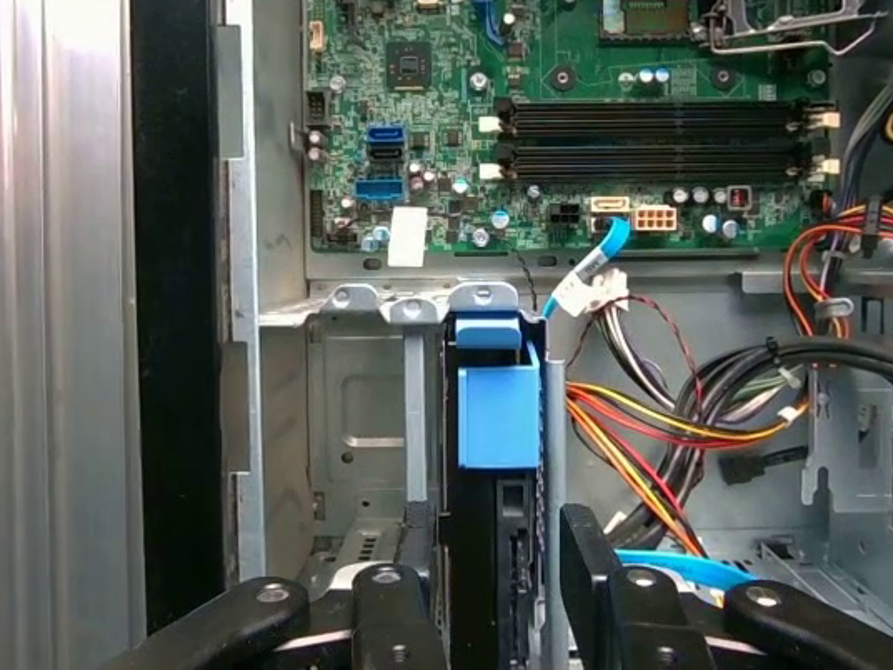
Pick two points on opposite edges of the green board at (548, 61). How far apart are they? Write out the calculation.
Actual span ≈ 23.9 cm
Edges: (309, 61), (825, 61)
Span in the image = 825 - 309 = 516 px
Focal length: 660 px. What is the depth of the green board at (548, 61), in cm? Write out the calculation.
Depth = focal length × actual span / span in the image = 660 × 23.9 / 516 = 30.6 cm
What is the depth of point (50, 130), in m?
0.327
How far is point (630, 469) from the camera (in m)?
0.252
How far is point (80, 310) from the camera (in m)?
0.329
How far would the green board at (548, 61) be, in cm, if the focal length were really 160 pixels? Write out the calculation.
Depth = focal length × actual span / span in the image = 160 × 23.9 / 516 = 7.4 cm
